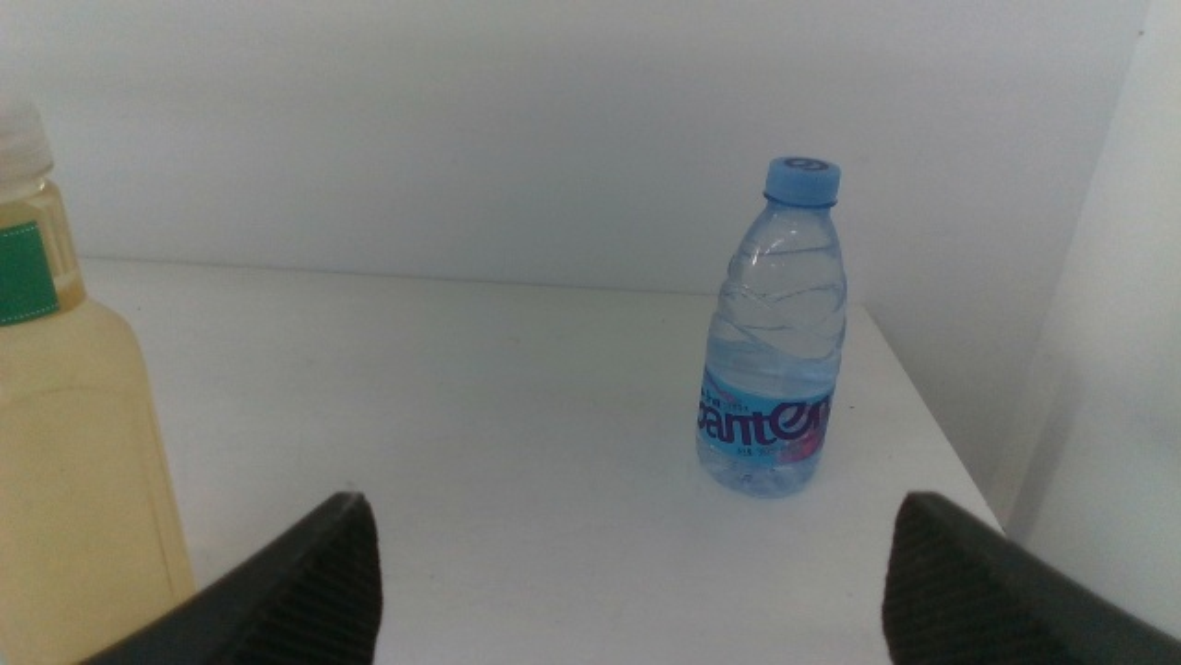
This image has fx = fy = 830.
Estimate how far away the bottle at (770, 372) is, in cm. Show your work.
True size ≈ 16.0 cm
Edge pixels: (750, 493), (806, 158)
Size in the image = √((806 − 750)² + (493 − 158)²) = 340 px
Depth = focal length × true size / size in the image = 830 × 16.0 / 340 = 39.1 cm
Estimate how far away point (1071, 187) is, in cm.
58.4
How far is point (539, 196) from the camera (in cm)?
61.3
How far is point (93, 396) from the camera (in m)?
0.24
